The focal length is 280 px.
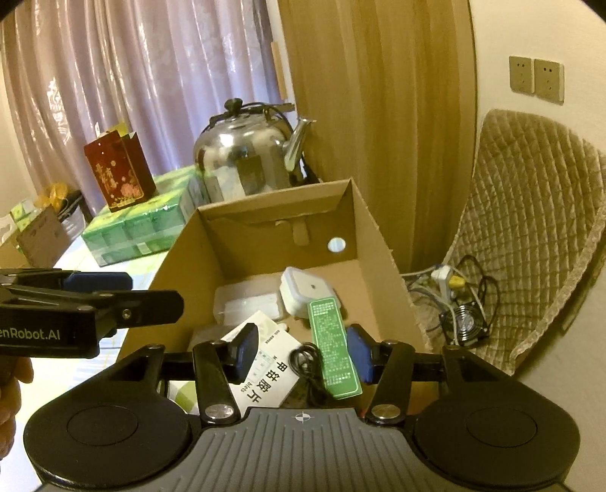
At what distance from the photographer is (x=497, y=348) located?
56.0 cm

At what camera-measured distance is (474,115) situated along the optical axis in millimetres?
608

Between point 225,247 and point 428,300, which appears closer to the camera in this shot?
point 225,247

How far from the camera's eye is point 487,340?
586 mm

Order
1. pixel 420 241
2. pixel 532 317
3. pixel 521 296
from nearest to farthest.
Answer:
1. pixel 532 317
2. pixel 521 296
3. pixel 420 241

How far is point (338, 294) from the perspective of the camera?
37.7cm

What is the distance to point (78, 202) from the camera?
1312 millimetres

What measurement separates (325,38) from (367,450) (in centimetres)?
70.4

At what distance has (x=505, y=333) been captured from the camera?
0.535m

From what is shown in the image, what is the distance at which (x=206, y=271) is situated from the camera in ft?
1.211

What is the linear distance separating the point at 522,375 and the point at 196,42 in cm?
191.1

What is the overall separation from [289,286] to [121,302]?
22.2 cm

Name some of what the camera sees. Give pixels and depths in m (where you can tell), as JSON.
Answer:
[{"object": "case", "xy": [306, 290], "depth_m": 0.324}, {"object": "cable", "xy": [306, 360]}, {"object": "tub", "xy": [247, 302], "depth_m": 0.387}, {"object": "green box", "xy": [333, 347], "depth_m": 0.245}]

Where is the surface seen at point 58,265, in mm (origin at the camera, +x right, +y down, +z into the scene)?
(-704, 8, 604)

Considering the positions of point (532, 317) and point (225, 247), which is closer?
point (225, 247)

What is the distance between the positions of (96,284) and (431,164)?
79.5 centimetres

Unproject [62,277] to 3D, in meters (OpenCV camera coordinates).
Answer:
(-0.172, 0.011, 0.151)

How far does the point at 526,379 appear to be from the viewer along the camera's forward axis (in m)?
0.552
